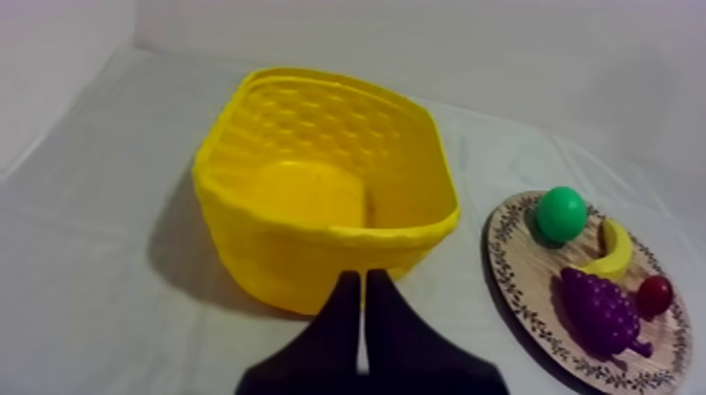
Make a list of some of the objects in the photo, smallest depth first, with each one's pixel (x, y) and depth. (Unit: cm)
- purple toy grapes: [607, 320], 32.3 cm
- red toy fruit: [655, 295], 38.0 cm
- yellow toy banana: [613, 267], 40.9 cm
- round wooden plate: [525, 268], 41.6 cm
- green ball: [561, 213], 43.6 cm
- yellow plastic basket: [304, 178], 45.7 cm

